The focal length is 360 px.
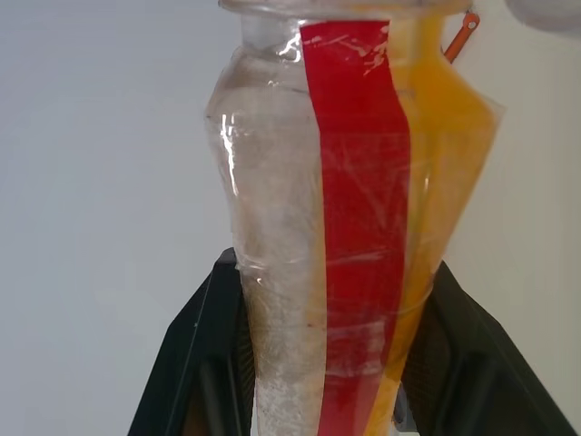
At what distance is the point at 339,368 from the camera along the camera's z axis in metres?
0.07

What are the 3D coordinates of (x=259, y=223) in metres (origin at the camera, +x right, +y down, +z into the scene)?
(-0.006, 0.001, 0.064)

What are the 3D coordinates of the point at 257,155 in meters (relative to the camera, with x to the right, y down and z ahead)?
(-0.006, -0.011, 0.061)

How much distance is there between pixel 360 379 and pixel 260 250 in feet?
0.11

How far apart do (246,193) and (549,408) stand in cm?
6.1

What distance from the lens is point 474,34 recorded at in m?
0.35

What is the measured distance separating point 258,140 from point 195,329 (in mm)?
35

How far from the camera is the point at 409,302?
0.212ft

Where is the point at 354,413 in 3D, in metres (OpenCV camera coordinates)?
(0.013, 0.042, 0.077)

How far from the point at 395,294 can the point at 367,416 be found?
1.30 inches

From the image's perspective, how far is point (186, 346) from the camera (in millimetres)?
63

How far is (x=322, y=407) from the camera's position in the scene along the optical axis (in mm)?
76

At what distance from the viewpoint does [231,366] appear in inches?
2.51

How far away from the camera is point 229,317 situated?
0.07 metres

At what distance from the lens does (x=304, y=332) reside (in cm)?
6.8

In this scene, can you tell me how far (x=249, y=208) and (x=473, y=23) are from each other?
1.279 feet

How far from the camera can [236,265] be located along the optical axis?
7.6cm
